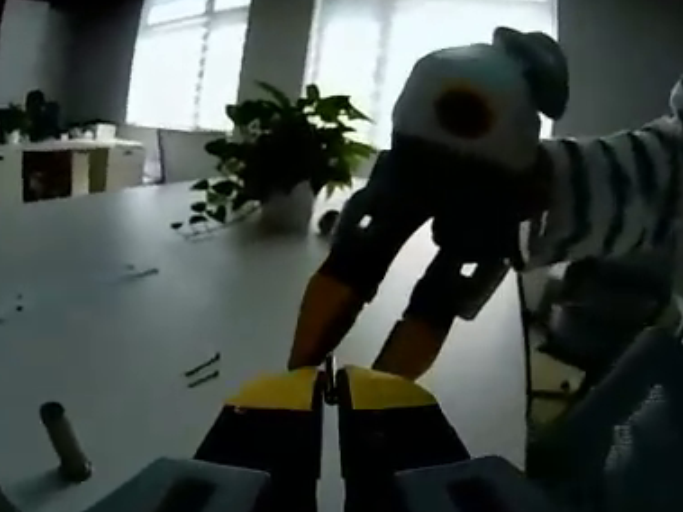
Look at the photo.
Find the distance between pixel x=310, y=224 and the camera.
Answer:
The depth is 40.0 in.
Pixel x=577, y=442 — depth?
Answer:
It's 10.2 in away.
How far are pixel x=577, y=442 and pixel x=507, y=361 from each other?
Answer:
7.9 in
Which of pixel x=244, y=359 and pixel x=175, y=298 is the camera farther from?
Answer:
That would be pixel x=175, y=298.
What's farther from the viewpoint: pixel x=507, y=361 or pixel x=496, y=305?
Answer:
Pixel x=496, y=305 is the more distant one.
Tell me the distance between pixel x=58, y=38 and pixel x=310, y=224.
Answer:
About 211.7 in apart.
